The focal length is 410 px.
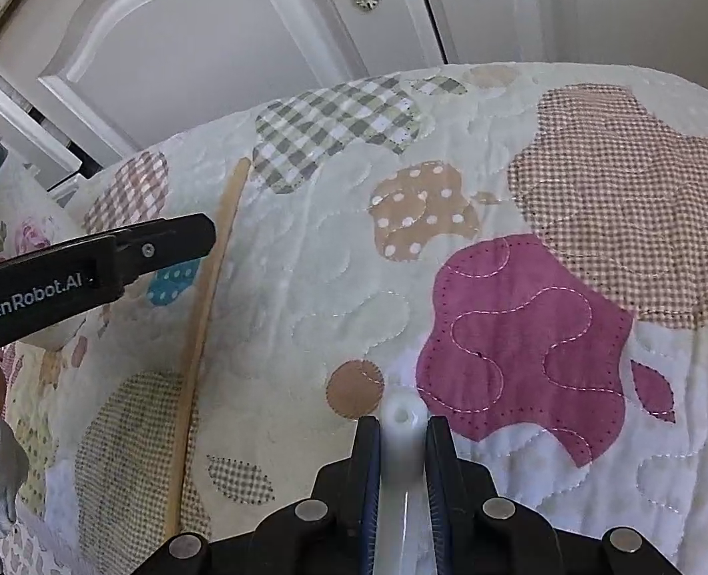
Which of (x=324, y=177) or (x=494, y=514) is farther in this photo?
(x=324, y=177)

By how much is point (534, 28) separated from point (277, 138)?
0.636ft

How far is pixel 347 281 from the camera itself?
16.7 cm

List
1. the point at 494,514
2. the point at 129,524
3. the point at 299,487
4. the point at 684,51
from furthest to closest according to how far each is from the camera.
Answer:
the point at 684,51 > the point at 129,524 > the point at 299,487 > the point at 494,514

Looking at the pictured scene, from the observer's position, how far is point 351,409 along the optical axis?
0.463 ft

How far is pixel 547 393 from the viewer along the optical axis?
0.117m

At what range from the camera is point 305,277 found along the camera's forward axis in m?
0.177

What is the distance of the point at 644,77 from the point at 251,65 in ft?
0.946

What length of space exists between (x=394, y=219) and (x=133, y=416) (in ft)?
0.532

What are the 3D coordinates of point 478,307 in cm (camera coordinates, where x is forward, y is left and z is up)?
(14.0, -4.4, -0.7)

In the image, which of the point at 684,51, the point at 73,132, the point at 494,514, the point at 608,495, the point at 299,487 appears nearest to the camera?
the point at 494,514

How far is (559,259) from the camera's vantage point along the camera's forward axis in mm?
136

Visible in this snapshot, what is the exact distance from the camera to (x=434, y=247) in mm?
159

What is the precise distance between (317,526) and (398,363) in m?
0.078

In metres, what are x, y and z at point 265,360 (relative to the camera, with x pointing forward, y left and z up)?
(0.166, 0.037, -0.030)

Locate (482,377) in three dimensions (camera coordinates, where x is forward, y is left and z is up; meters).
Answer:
(0.129, -0.042, -0.030)

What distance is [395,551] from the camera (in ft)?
0.349

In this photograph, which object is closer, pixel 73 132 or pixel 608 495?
pixel 608 495

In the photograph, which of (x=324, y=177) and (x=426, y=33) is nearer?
(x=324, y=177)

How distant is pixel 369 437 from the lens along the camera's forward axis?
10.5cm

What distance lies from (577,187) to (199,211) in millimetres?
201

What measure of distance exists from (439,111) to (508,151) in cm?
4.5

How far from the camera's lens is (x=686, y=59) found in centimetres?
19.3
